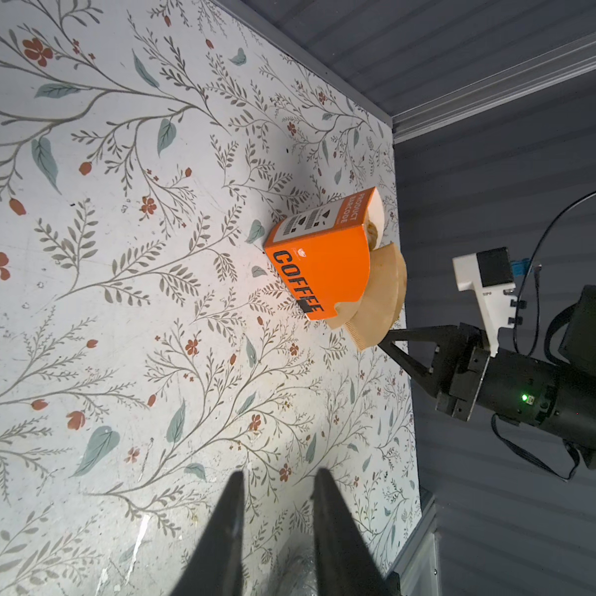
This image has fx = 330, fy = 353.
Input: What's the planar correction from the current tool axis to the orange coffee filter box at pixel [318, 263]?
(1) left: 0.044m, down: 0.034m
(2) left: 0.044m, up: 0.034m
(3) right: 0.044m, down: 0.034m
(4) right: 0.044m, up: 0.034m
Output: 3
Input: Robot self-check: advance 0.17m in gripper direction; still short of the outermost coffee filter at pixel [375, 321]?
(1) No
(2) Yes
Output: 2
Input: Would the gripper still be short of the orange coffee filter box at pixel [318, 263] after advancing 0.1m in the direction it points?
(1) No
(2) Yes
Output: 2
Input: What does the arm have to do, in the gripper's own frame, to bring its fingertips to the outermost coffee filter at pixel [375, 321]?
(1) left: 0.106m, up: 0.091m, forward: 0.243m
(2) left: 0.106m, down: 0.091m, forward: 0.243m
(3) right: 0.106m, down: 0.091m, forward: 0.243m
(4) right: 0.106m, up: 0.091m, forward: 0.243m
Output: 3
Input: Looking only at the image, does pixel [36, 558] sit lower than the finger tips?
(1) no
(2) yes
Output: 2
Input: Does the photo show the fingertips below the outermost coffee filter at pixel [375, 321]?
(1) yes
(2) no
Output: 1
